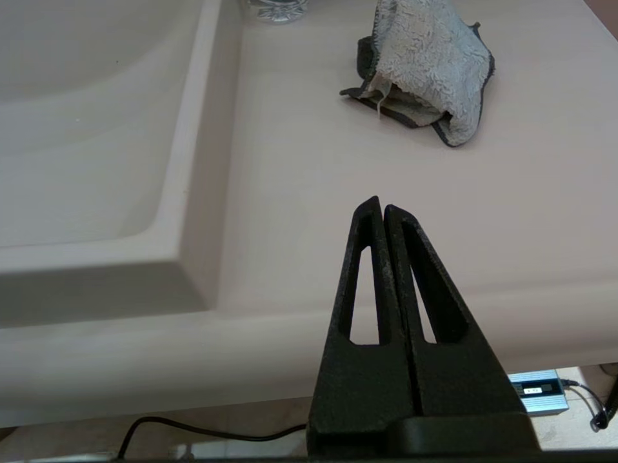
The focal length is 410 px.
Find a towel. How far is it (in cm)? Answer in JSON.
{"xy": [429, 63], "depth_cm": 28.5}
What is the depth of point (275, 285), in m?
0.248
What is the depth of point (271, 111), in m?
0.334
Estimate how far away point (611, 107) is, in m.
0.342
